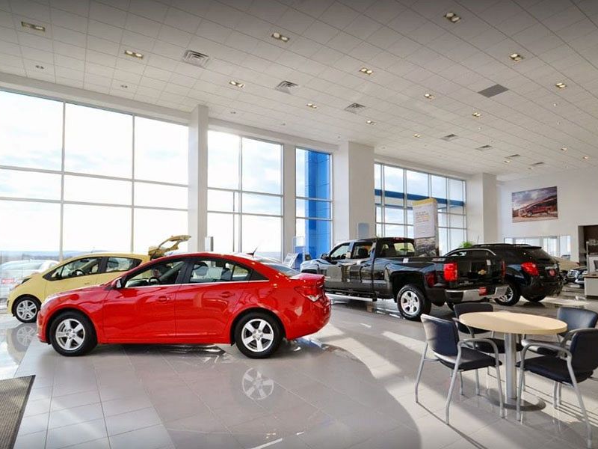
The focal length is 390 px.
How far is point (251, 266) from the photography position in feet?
15.8

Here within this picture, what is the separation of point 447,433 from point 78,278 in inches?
276

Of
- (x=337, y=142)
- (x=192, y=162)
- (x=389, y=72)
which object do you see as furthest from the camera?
(x=337, y=142)

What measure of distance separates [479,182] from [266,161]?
42.6 ft

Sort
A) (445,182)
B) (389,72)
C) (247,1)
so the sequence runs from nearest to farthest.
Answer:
(247,1) → (389,72) → (445,182)

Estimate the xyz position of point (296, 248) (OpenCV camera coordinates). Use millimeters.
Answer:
(-93, 906, 15022)

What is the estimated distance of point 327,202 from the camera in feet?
53.0

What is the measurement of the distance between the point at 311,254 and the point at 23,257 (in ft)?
31.1

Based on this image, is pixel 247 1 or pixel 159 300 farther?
pixel 247 1

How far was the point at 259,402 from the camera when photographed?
3391 mm

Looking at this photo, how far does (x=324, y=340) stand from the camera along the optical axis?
5606 mm

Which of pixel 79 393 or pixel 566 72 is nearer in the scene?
pixel 79 393

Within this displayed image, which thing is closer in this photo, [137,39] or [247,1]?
[247,1]

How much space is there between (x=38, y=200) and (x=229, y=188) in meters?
5.62

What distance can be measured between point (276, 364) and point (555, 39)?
26.8ft

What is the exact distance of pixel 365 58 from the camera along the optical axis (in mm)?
8672

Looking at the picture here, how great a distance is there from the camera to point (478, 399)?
11.0 feet

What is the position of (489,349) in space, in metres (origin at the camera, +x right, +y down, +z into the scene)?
(1.86, 1.22, 3.76)

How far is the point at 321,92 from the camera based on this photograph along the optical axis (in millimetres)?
10646

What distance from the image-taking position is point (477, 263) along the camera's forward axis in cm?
671

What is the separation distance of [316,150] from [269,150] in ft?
7.07

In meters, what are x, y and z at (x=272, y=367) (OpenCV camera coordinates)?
(-0.29, 1.59, 4.38)

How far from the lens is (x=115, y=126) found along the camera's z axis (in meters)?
11.7
